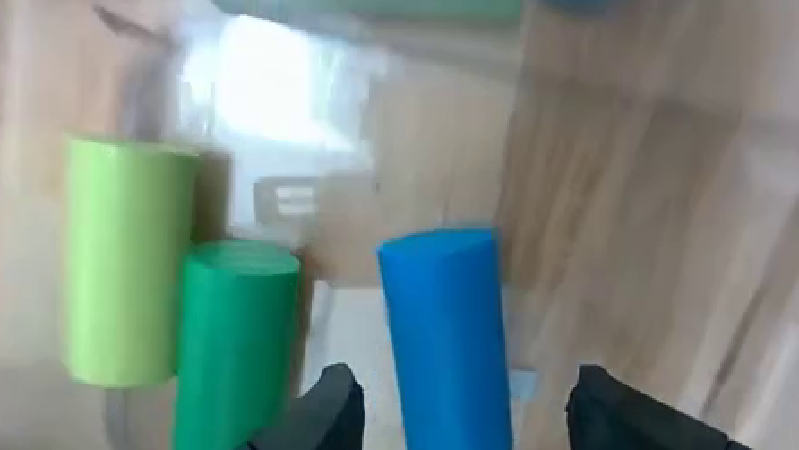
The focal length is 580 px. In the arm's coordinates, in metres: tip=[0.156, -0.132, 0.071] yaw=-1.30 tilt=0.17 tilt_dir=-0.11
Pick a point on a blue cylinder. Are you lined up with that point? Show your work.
Blue cylinder: pixel (443, 262)
Spot straight below the gripper: (445, 351)
Offset right in the image ≈ 0.000 m
Offset up in the image ≈ 0.021 m
Image right, in the arm's axes = (cos(yaw), sin(yaw)) = (cos(-1.30), sin(-1.30)) = (0.267, -0.964)
Image up, in the arm's axes = (-sin(yaw), cos(yaw)) = (0.964, 0.267)
Move = offset right × image right + offset up × image up = 0.000 × (0.267, -0.964) + 0.021 × (0.964, 0.267) = (0.020, 0.006) m
Goal = tip + move = (0.156, -0.132) + (0.020, 0.006) = (0.176, -0.126) m
Length of the move = √(0.020² + 0.006²) = 0.021 m
Lined up (within 0.02 m)? 0.021 ≥ 0.02, so no
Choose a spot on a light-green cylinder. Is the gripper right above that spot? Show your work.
Light-green cylinder: pixel (128, 176)
Spot straight below the gripper: (445, 351)
Offset right in the image ≈ -0.072 m
Offset up in the image ≈ 0.042 m
Image right, in the arm's axes = (cos(yaw), sin(yaw)) = (cos(-1.30), sin(-1.30)) = (0.267, -0.964)
Image up, in the arm's axes = (-sin(yaw), cos(yaw)) = (0.964, 0.267)
Move = offset right × image right + offset up × image up = -0.072 × (0.267, -0.964) + 0.042 × (0.964, 0.267) = (0.021, 0.081) m
Goal = tip + move = (0.156, -0.132) + (0.021, 0.081) = (0.177, -0.051) m
Length of the move = √(0.021² + 0.081²) = 0.084 m
Lined up (within 0.02 m)? 0.084 ≥ 0.02, so no
